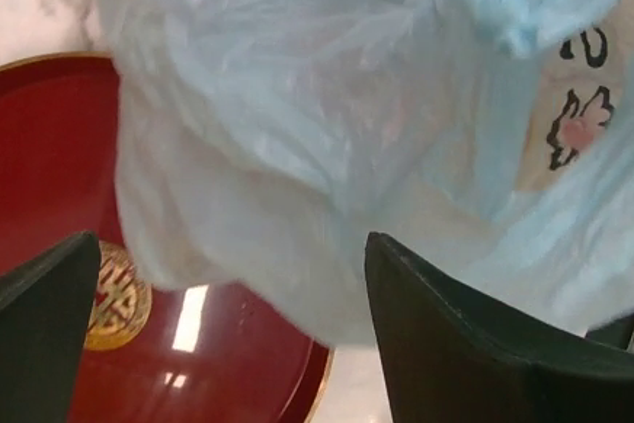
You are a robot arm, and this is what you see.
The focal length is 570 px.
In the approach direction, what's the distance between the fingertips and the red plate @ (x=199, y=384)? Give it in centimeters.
4.9 cm
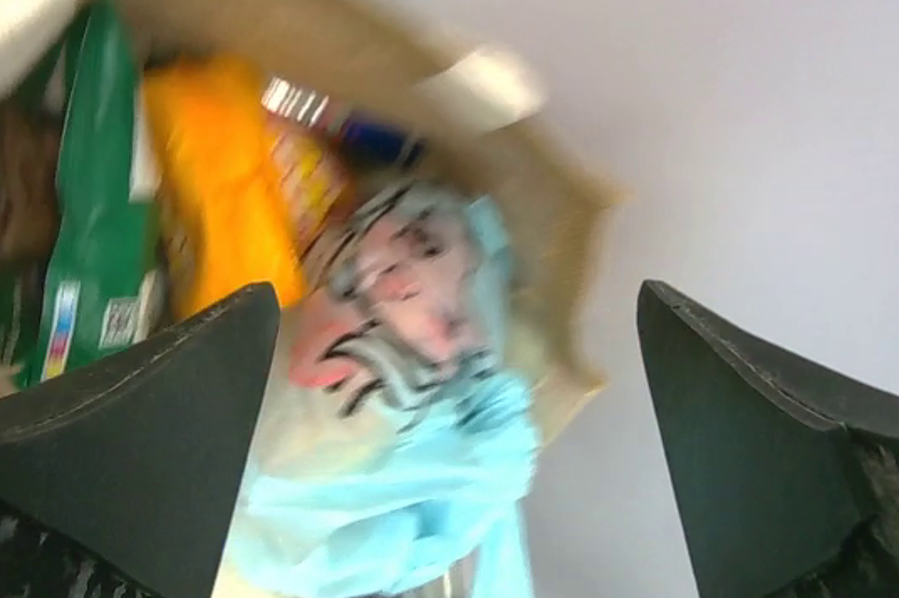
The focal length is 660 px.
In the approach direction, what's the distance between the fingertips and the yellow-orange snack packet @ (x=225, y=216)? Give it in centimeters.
11.8 cm
